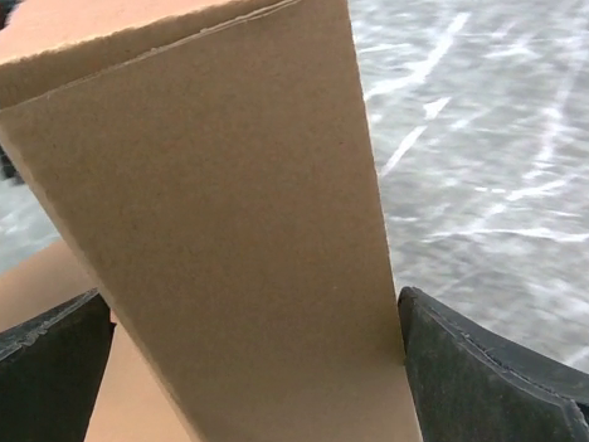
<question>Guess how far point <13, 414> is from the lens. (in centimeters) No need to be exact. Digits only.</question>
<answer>9</answer>
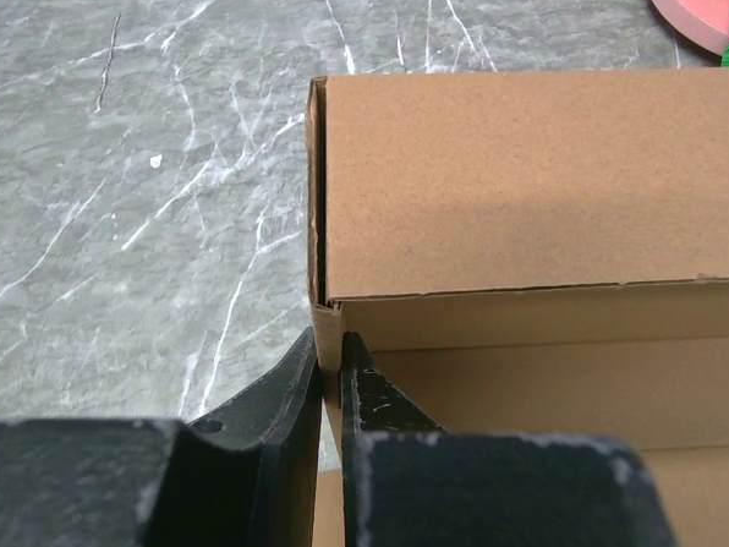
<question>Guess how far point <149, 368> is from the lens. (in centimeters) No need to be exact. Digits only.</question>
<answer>26</answer>
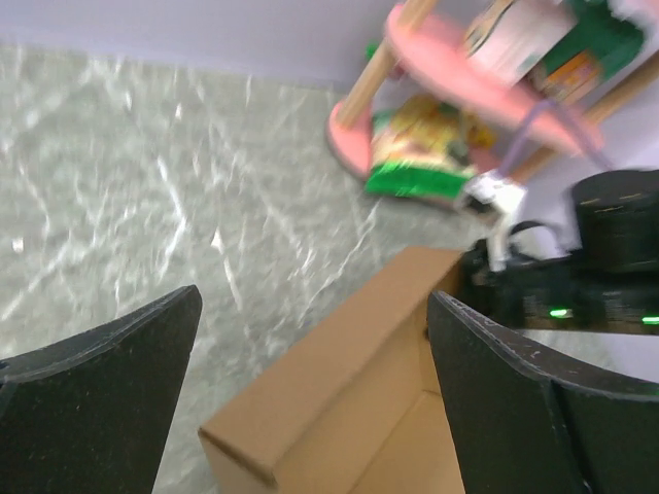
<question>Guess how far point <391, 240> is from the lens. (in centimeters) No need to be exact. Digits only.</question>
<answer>57</answer>
